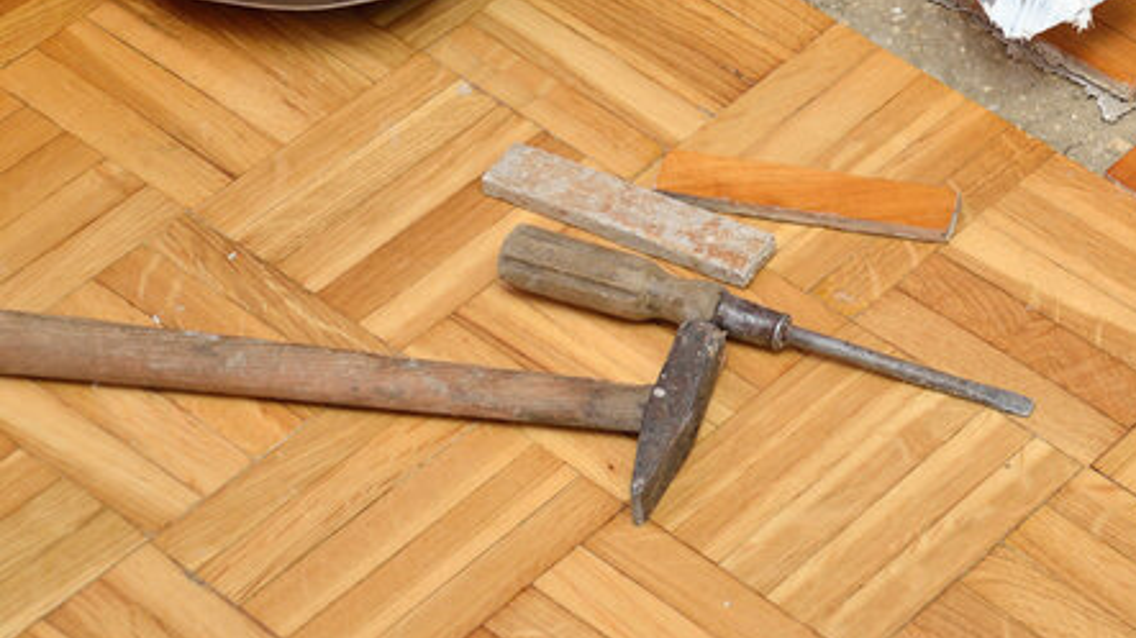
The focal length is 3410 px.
The estimated distance from the loose parquet piece at x=811, y=196 to the chisel at x=698, y=303 is 0.08 metres.
The z-distance from the camera to the chisel at x=698, y=303 is 1.30 metres.
The distance from the point at x=550, y=380 to the point at x=603, y=359 is 0.04 metres.
